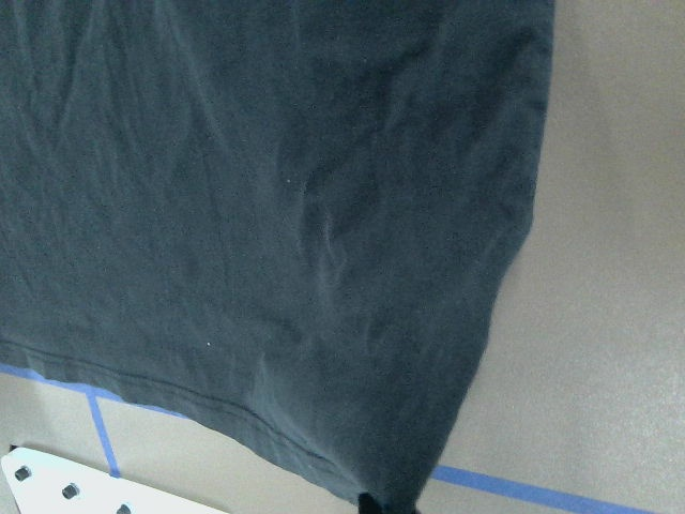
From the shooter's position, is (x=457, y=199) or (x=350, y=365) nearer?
(x=457, y=199)

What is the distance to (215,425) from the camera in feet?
1.003

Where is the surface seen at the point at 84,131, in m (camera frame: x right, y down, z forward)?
(-0.141, -0.068, 0.269)

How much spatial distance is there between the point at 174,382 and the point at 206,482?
86 mm

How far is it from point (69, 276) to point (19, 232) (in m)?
0.046

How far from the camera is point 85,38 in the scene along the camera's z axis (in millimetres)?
248

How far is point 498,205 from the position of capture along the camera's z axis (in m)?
0.192

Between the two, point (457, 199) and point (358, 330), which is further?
point (358, 330)

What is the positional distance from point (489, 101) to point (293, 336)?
0.479 ft

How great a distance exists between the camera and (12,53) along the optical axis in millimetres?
274

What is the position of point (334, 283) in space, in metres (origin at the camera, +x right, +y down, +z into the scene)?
(-0.004, 0.013, 0.231)

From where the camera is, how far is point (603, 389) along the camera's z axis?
0.202 m

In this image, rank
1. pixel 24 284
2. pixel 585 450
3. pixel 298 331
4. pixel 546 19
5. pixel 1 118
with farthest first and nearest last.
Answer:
pixel 24 284
pixel 1 118
pixel 298 331
pixel 585 450
pixel 546 19

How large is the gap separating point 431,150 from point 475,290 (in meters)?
0.061

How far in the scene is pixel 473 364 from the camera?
22.0 cm

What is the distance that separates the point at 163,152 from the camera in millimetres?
251

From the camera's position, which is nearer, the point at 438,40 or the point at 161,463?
the point at 438,40

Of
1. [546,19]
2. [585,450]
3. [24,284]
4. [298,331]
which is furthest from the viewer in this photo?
[24,284]

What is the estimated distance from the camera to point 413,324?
8.79 inches

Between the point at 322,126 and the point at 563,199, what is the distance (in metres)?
0.100

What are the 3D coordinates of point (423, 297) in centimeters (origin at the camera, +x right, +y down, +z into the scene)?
(3.5, 1.8, 21.8)

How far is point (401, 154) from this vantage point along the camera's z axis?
19.9cm

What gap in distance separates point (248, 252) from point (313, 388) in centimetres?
7.6
